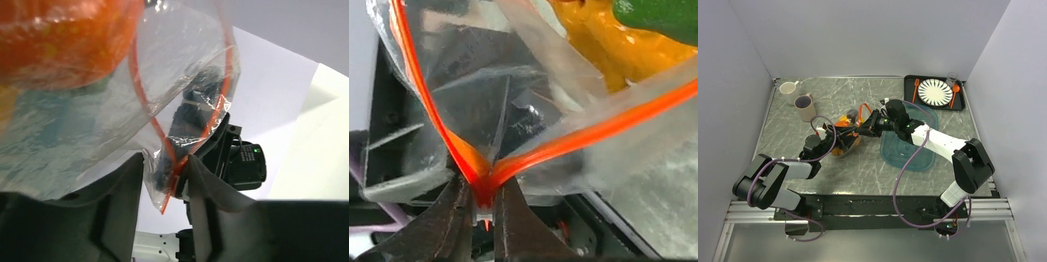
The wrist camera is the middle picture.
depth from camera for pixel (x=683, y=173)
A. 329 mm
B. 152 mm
A. 329 mm
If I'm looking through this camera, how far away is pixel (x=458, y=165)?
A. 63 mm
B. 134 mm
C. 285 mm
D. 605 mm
B. 134 mm
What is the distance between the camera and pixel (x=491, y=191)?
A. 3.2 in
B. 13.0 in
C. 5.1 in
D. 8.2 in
C. 5.1 in
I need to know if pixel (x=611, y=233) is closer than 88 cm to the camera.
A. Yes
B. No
A. Yes
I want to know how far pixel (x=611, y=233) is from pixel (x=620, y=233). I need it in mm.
9 mm
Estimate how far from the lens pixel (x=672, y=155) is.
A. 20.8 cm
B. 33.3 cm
B. 33.3 cm
